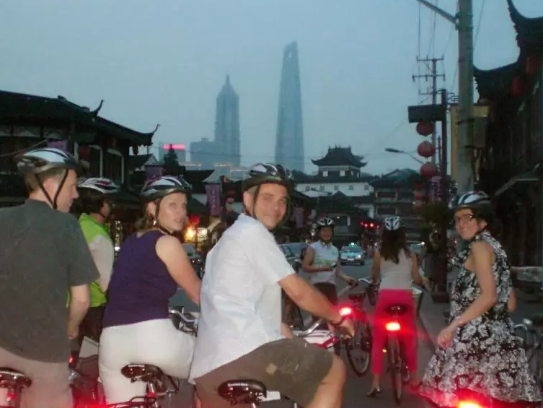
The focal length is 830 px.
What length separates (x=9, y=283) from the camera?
358 centimetres

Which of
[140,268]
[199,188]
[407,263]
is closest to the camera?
[140,268]

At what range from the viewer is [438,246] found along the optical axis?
2180cm

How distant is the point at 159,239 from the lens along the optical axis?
432cm

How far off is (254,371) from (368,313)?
15.6 metres

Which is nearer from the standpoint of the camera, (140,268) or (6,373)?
(6,373)

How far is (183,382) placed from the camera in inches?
381

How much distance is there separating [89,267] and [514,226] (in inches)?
1145

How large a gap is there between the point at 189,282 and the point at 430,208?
2444 centimetres

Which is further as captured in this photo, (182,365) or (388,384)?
(388,384)

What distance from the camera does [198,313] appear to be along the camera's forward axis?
484cm

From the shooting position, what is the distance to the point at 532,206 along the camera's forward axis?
25.3 m

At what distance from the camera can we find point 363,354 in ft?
34.6

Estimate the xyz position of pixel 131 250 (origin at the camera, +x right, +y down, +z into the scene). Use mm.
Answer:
(-737, 243, 4372)

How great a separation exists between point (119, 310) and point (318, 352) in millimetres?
1171

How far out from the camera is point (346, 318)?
4.08 metres

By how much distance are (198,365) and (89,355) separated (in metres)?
1.80

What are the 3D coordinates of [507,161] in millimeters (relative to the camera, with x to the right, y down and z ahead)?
(8454, -1520, 30220)

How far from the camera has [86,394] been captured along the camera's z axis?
485 cm

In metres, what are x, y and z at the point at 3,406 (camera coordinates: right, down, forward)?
(-1.19, 0.90, 3.67)

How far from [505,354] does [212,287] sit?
2.09m

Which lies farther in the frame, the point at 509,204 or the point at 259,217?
the point at 509,204

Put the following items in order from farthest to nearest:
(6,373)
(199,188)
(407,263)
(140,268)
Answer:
1. (199,188)
2. (407,263)
3. (140,268)
4. (6,373)
